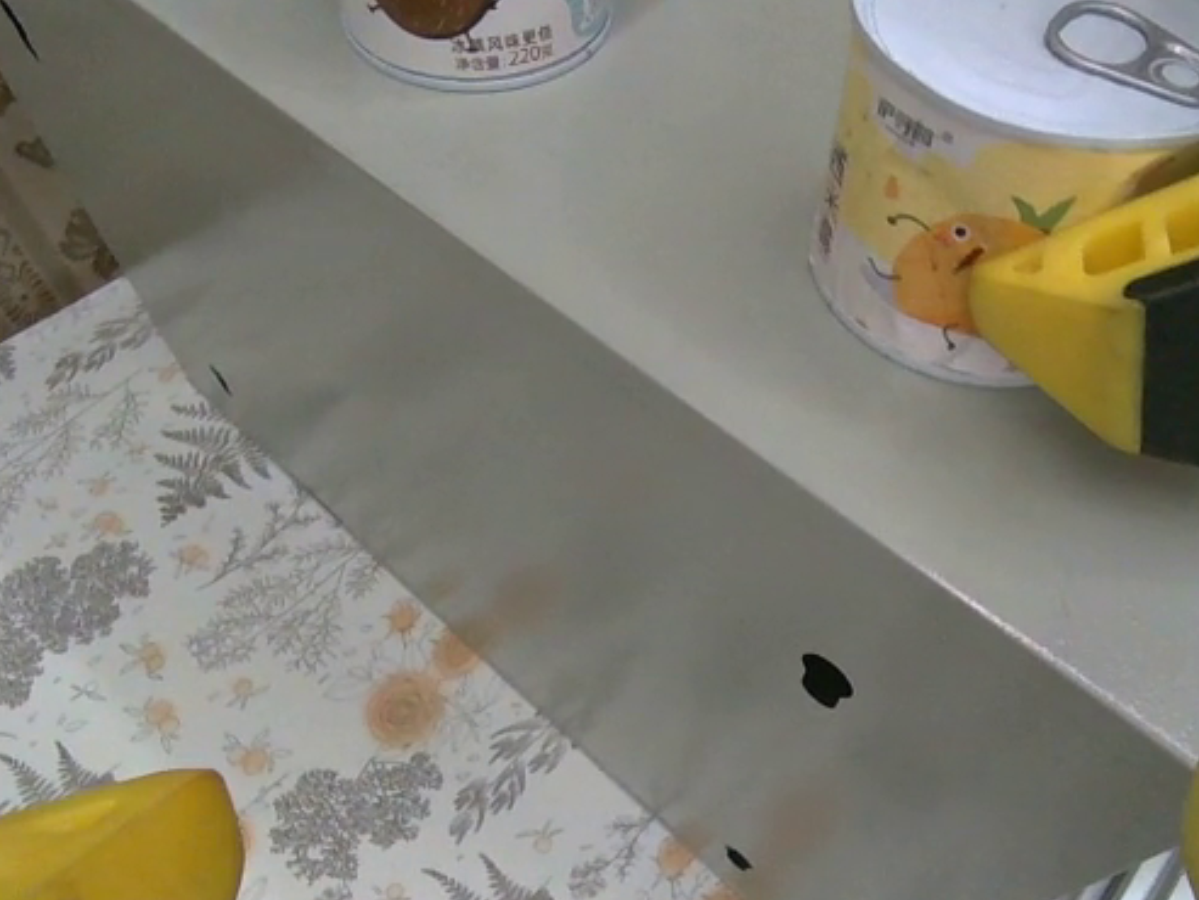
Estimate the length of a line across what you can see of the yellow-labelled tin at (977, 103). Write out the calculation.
True size ≈ 5.7 cm
Opposite edges: (855, 1), (1104, 208)
Apparent size = √((1104 − 855)² + (208 − 1)²) = 324 px
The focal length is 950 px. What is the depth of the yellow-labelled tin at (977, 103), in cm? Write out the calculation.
Distance = focal length × true size / apparent size = 950 × 5.7 / 324 = 16.7 cm
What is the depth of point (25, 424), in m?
0.592
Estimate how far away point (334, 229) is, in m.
0.267
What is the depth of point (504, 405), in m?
0.262
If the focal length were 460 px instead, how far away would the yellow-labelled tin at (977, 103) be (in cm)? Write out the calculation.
Distance = focal length × true size / apparent size = 460 × 5.7 / 324 = 8.1 cm
